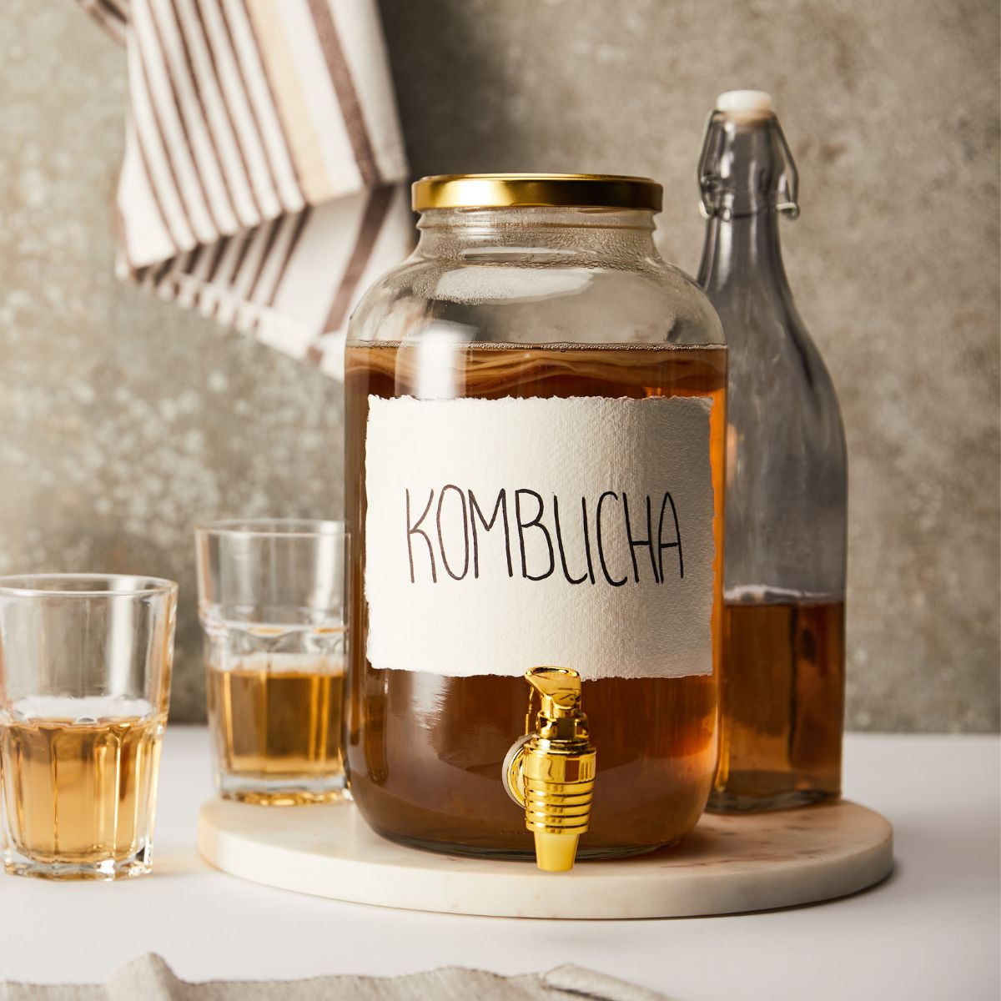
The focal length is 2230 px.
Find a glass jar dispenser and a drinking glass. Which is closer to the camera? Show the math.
Glass jar dispenser: pixel (535, 525), depth ≈ 91.4 cm
Drinking glass: pixel (274, 656), depth ≈ 109.7 cm
Comparison: 91.4 < 109.7
Closer to the camera: glass jar dispenser
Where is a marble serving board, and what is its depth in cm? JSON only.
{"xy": [589, 890], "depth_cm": 90.7}
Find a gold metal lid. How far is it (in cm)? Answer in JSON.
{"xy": [535, 190], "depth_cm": 91.7}
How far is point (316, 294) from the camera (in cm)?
133.7
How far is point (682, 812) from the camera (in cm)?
95.0
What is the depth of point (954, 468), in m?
1.398
